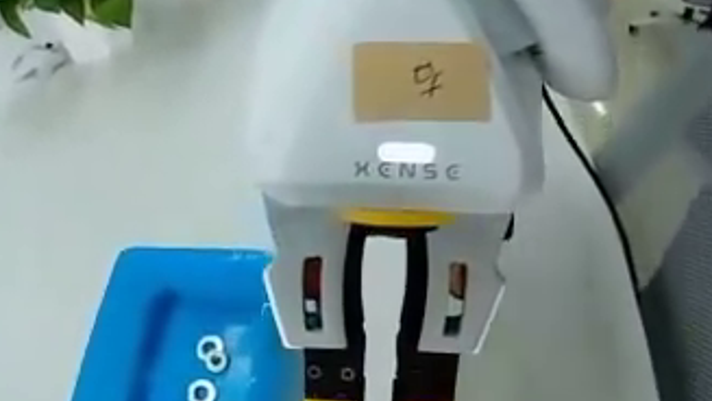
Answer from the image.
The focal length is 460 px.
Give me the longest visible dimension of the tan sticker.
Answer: 2.5 centimetres.
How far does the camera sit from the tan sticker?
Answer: 8.0 centimetres.
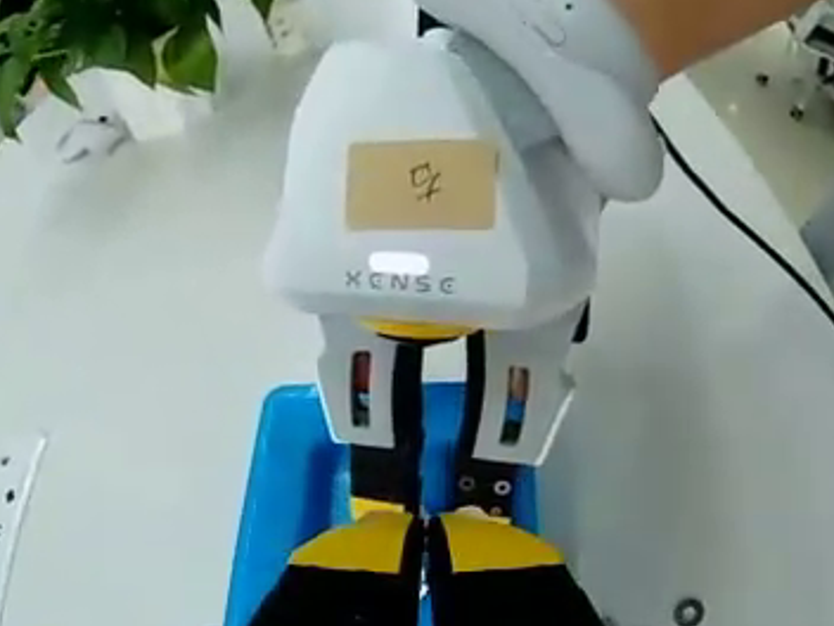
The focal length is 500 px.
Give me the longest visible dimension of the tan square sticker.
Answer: 2.5 centimetres.
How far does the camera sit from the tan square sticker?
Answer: 8.2 centimetres.
